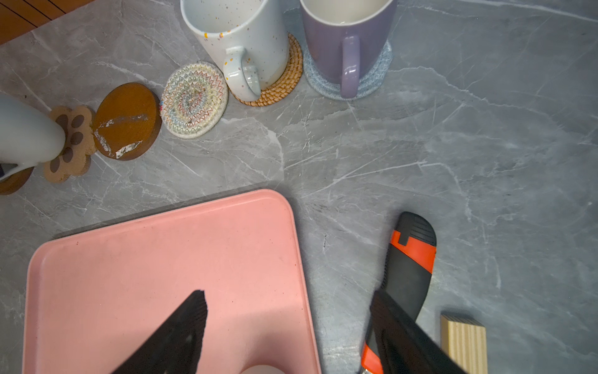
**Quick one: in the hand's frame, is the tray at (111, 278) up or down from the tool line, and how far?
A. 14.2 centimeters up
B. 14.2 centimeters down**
B

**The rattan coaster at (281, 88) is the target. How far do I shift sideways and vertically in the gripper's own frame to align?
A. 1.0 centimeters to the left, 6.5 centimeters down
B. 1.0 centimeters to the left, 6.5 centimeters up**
B

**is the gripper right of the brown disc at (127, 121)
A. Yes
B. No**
A

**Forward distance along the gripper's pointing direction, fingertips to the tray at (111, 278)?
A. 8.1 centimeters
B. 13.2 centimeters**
B

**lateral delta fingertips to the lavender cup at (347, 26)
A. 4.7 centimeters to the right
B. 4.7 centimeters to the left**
A

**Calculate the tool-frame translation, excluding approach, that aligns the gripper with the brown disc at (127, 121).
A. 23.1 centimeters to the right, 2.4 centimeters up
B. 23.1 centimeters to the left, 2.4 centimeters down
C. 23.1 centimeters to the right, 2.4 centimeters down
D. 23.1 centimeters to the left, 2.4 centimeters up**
D

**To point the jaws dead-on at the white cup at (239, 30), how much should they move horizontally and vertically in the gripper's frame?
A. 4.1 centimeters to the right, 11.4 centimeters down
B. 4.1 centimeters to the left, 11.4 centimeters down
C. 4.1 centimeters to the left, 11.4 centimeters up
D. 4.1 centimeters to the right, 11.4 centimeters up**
C

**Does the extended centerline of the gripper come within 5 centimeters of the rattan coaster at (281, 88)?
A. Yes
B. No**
B

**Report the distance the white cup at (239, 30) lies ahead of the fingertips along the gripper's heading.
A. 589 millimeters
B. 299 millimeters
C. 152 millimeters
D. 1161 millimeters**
C

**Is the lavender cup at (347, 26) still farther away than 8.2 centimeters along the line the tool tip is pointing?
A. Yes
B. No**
A

